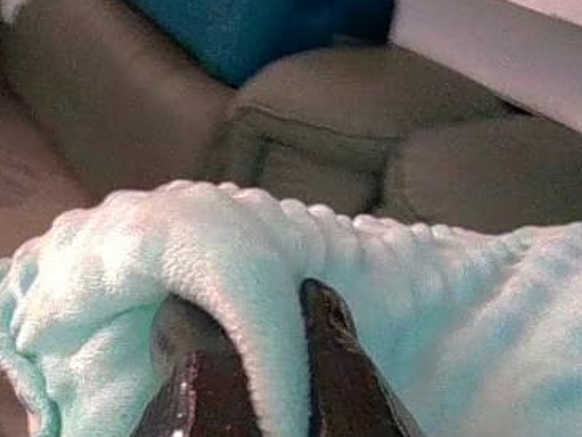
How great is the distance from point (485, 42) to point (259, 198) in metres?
0.791

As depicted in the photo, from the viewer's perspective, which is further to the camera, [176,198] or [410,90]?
[410,90]

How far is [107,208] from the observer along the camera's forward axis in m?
0.120

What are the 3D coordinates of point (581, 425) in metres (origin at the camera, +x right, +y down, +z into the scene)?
(0.046, 0.033, 0.107)

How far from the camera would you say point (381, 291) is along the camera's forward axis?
0.129m

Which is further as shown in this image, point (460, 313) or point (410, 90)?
point (410, 90)

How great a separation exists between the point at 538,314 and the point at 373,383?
0.080m

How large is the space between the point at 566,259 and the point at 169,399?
0.394 feet

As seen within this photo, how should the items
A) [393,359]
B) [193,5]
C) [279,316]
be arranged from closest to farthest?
[279,316] < [393,359] < [193,5]

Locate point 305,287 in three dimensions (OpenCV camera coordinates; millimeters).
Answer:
(2, 10, 90)

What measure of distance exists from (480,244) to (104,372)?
10.2 centimetres

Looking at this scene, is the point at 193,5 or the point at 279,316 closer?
the point at 279,316

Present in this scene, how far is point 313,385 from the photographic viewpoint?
68 mm

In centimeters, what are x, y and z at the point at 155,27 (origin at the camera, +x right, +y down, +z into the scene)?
(-22.0, -30.5, 105.2)

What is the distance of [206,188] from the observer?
109mm

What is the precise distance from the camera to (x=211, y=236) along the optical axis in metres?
0.087

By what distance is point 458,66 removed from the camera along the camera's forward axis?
88.8 cm

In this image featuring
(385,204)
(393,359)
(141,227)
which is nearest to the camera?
(141,227)

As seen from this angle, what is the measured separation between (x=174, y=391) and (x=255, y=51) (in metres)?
0.871

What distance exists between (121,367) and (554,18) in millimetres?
722

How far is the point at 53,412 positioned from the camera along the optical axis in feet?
0.359

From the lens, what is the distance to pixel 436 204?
2.169ft

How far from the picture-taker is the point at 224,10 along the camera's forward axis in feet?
2.974
